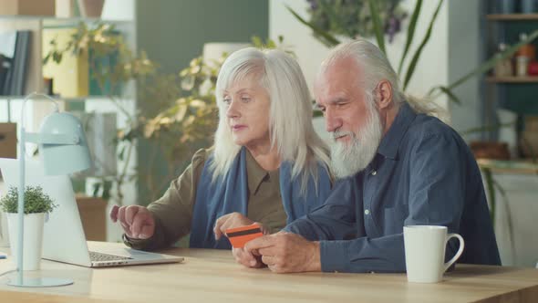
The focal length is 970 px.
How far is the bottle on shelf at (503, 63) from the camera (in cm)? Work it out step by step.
Edges: (503, 42), (503, 76)
Real size ≈ 26.0 cm
Size in pixels = 76 − 42 = 34 px
Distance from the camera = focal length × real size ÷ size in pixels = 970 × 26.0 ÷ 34 = 741.8 cm
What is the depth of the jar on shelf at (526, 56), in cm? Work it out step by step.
Edges: (528, 34), (521, 77)
Real size ≈ 33.3 cm
Size in pixels = √((528 − 521)² + (77 − 34)²) = 44 px
Distance from the camera = focal length × real size ÷ size in pixels = 970 × 33.3 ÷ 44 = 734.1 cm
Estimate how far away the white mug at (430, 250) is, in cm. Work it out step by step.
Edges: (403, 245), (464, 245)
Real size ≈ 13.1 cm
Size in pixels = 464 − 403 = 61 px
Distance from the camera = focal length × real size ÷ size in pixels = 970 × 13.1 ÷ 61 = 208.3 cm
